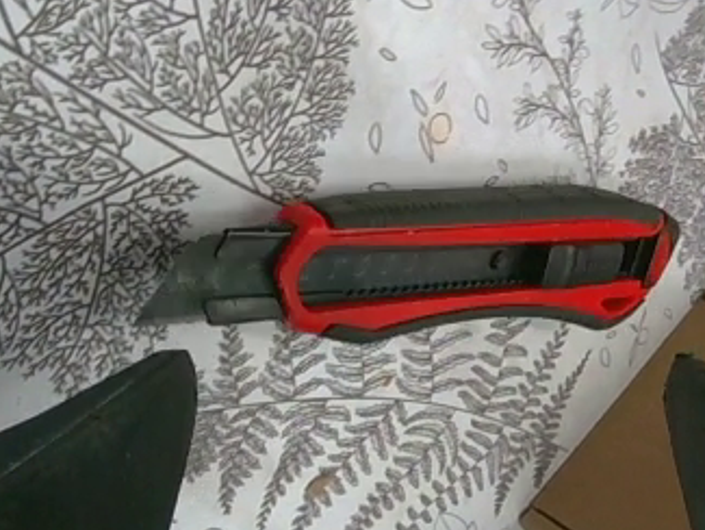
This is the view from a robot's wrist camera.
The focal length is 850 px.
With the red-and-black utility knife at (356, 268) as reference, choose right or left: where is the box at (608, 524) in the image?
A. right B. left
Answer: A.
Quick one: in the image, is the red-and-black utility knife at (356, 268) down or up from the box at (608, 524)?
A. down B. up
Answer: B.
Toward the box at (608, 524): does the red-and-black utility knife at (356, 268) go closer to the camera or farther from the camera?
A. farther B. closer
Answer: A.
